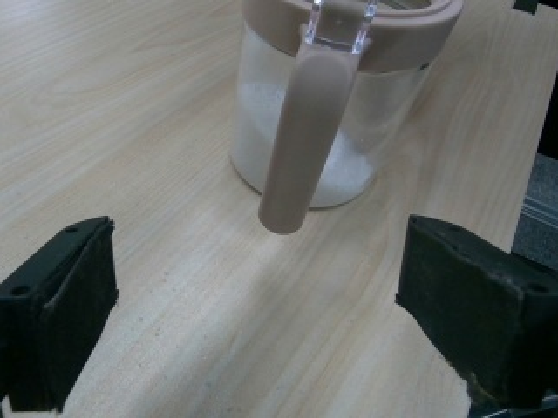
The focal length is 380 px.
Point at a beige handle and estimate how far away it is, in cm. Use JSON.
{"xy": [304, 141], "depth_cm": 11.9}
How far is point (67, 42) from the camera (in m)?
0.271
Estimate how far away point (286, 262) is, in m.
0.170
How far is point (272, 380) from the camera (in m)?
0.137
